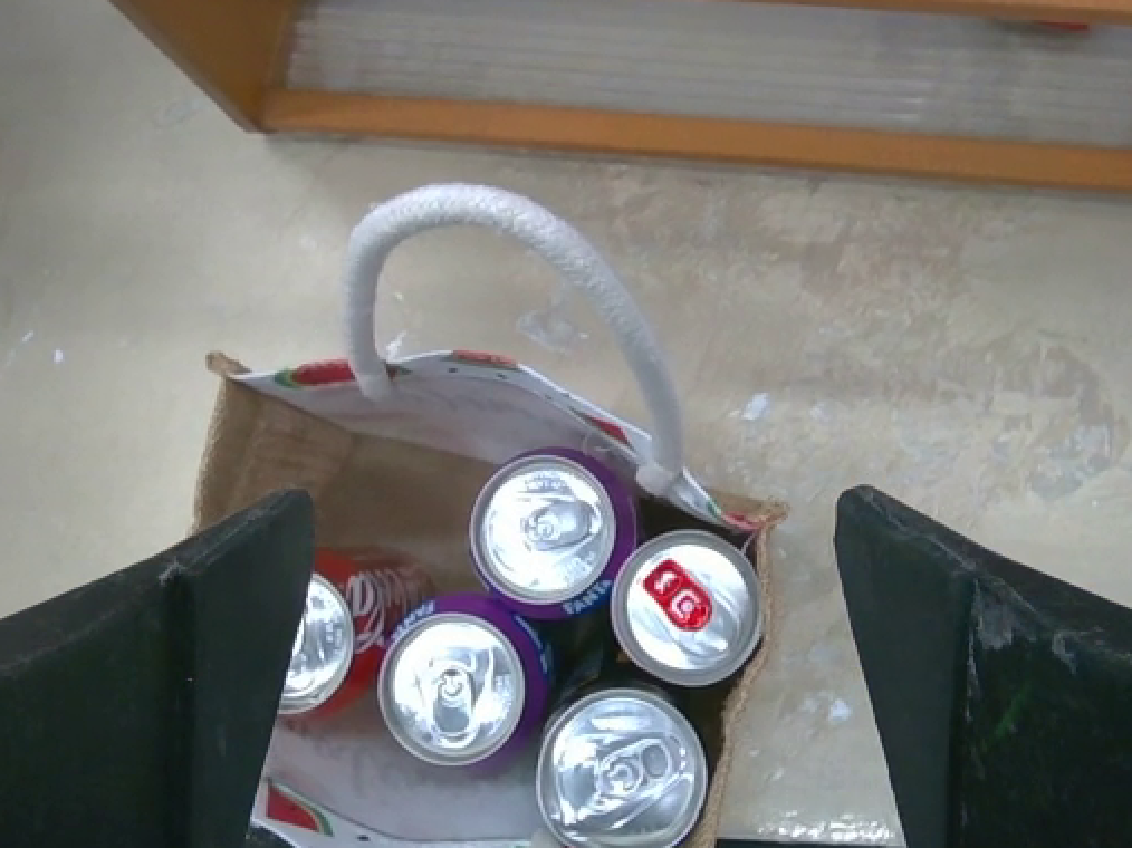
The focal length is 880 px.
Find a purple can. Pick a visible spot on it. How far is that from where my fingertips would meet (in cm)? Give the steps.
Where the fingertips would meet: at (573, 504), depth ≈ 15.0 cm
Purple can: at (552, 516), depth ≈ 32.1 cm
Forward = object depth - fingertip depth = 32.1 - 15.0 = 17.1 cm
Right of the fingertips ≈ -0.9 cm
Down from the fingertips ≈ 2.3 cm
Distance = √(forward² + right² + down²) = √(17.1² + (-0.9)² + 2.3²) = 17.3 cm
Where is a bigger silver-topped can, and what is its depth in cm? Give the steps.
Pixel: (621, 773)
Edge pixels: (536, 773), (706, 773)
Size in the image = 706 - 536 = 170 px
Real size ≈ 5.4 cm
Depth = focal length × real size / size in the image = 880 × 5.4 / 170 = 28.0 cm
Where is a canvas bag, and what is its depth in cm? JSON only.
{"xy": [394, 445], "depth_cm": 44.6}
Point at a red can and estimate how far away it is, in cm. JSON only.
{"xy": [365, 590], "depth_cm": 33.7}
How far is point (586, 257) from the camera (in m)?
0.199
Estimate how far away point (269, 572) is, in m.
0.128
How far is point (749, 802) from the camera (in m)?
0.411
